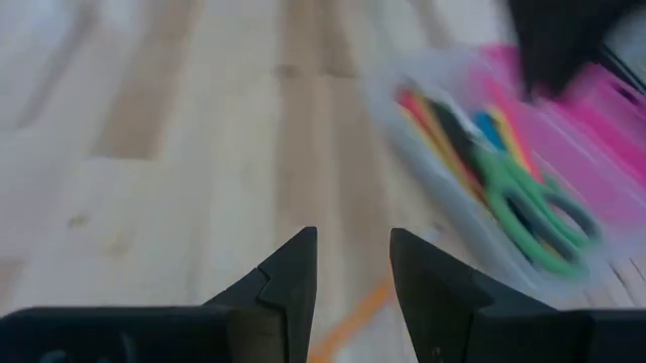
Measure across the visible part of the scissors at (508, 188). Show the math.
Actual size ≈ 13.2 cm
Opposite edges: (441, 126), (580, 255)
Size in the image = √((580 − 441)² + (255 − 126)²) = 190 px
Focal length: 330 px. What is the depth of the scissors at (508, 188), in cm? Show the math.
Depth = focal length × actual size ÷ size in the image = 330 × 13.2 ÷ 190 = 22.9 cm
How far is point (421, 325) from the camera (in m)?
0.081
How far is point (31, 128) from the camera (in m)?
0.238
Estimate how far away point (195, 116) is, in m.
0.269
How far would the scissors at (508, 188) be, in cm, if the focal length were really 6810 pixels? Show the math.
Depth = focal length × actual size ÷ size in the image = 6810 × 13.2 ÷ 190 = 473.1 cm
